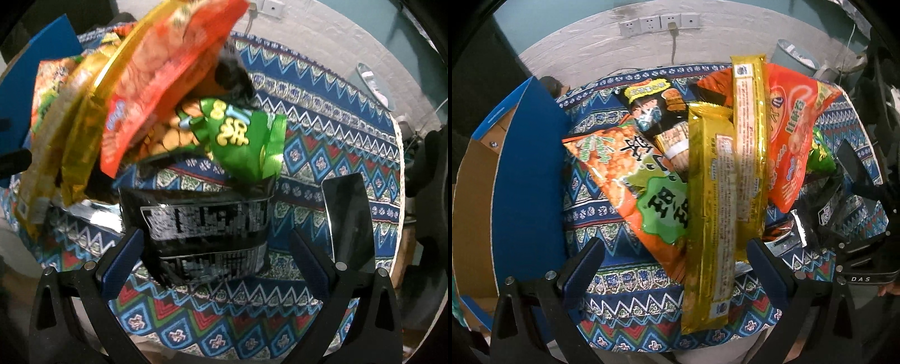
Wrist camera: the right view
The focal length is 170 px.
Checking: how far is the red bag at <794, 134> from my camera right now? A rough figure will do. Answer in a sentence.
Answer:
The image puts the red bag at <794, 134> at a depth of 12cm.
please estimate depth for the spot at pixel <621, 324>
A rough figure will do. Answer in a sentence.
Answer:
The spot at pixel <621, 324> has a depth from the camera of 14cm.
The orange-green bag at <648, 191> or the spot at pixel <681, 89>, which one's closer? Answer in a sentence.
Answer:
Checking the spot at pixel <681, 89> against the orange-green bag at <648, 191>, the one with less depth is the orange-green bag at <648, 191>.
Estimate the real-world distance between the gold packs at <718, 213> and the red bag at <794, 134>. A rough figure will do. Answer in a sentence.
Answer:
Measured in 3D, the distance from the gold packs at <718, 213> to the red bag at <794, 134> is 10cm.
At what distance from the camera does the gold packs at <718, 213> appear? A rough figure will do. Answer in a sentence.
Answer:
From the viewpoint of this photo, the gold packs at <718, 213> are 12cm away.
Looking at this photo, what's the depth of the spot at pixel <694, 295>? A rough figure will do. Answer in a sentence.
Answer:
The spot at pixel <694, 295> appears at a camera distance of 12cm.
How distant is the orange-green bag at <648, 191> from the spot at pixel <681, 89>? A rough figure will do. Answer in a sentence.
Answer:
The straight-line distance between the spot at pixel <681, 89> and the orange-green bag at <648, 191> is 18cm.
